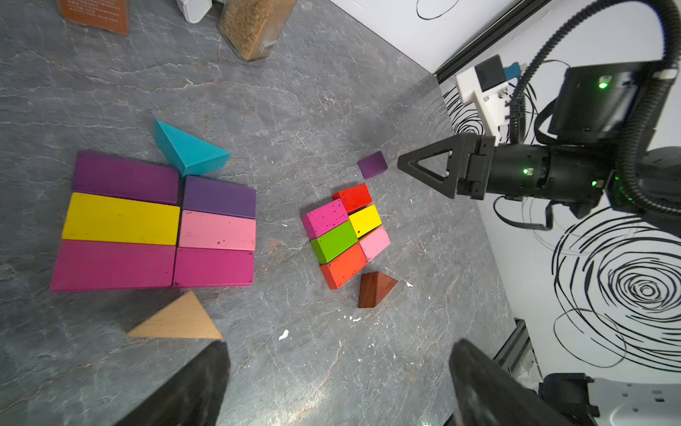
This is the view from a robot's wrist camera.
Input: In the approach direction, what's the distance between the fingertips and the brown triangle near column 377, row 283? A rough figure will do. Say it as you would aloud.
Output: Sixteen centimetres.
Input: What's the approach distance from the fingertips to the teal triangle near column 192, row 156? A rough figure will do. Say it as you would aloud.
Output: Thirteen centimetres.
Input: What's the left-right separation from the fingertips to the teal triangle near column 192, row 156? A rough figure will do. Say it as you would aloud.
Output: Twelve centimetres left.
